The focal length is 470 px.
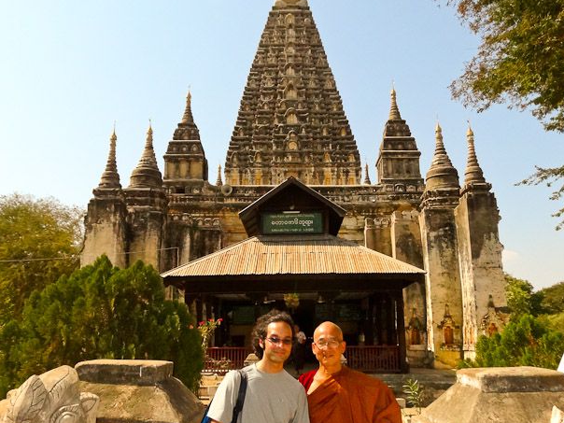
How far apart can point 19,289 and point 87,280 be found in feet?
81.1

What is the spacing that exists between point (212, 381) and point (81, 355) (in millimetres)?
6787

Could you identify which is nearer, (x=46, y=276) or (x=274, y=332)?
(x=274, y=332)

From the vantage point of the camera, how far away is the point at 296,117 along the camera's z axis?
31.4 meters

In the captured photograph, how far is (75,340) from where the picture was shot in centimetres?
621

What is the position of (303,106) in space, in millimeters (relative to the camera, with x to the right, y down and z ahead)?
(1498, -7124, 31967)

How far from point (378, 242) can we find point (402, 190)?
2977 mm

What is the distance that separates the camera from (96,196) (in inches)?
769

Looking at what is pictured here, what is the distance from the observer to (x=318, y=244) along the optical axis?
1522 cm

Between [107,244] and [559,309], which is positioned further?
[559,309]

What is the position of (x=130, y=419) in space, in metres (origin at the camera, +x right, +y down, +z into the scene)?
(-1.09, 1.50, 3.41)

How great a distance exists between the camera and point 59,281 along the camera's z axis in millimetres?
6810

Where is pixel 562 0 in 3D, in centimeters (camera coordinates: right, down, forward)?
(415, -312, 693)

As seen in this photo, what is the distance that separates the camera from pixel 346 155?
30243 mm

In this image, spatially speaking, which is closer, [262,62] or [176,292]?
[176,292]

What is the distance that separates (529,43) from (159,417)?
309 inches

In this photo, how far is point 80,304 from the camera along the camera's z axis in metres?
6.47

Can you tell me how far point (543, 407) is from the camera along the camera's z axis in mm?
3413

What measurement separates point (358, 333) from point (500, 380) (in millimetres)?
14253

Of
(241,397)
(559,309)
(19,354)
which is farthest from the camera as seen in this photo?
(559,309)

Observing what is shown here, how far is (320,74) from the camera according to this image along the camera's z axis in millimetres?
33834

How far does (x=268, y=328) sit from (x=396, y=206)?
19345 mm

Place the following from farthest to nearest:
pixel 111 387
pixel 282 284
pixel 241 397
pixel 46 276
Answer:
pixel 46 276
pixel 282 284
pixel 111 387
pixel 241 397
